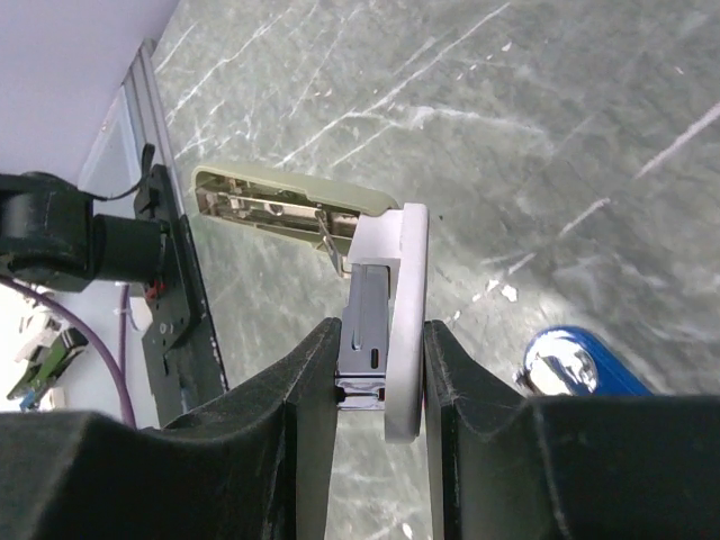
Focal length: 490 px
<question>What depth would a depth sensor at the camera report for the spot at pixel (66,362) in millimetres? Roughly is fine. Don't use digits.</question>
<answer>Six hundred eighty-five millimetres</answer>
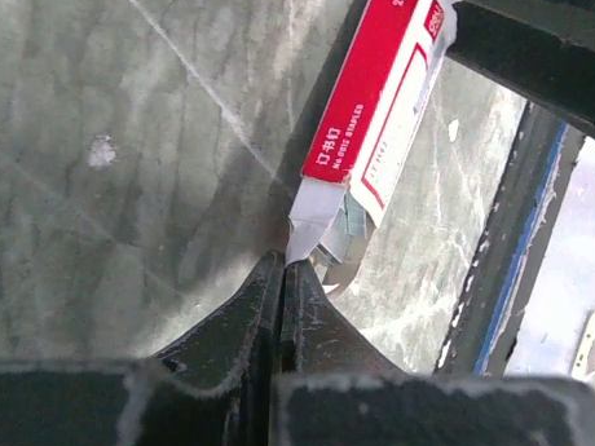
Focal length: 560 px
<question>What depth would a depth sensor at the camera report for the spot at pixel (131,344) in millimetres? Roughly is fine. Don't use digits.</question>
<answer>One hundred thirty-six millimetres</answer>
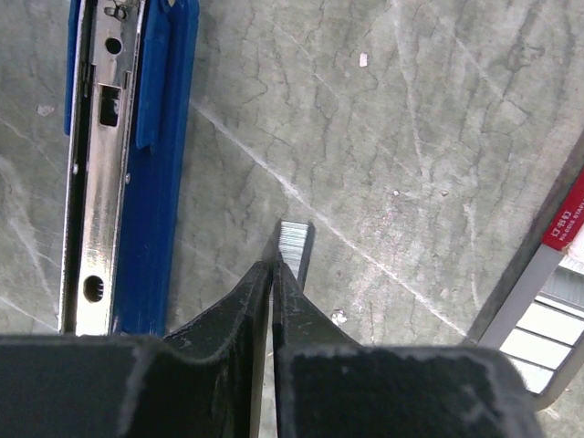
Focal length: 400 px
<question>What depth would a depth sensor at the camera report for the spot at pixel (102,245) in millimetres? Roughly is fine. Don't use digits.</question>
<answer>One hundred sixteen millimetres</answer>
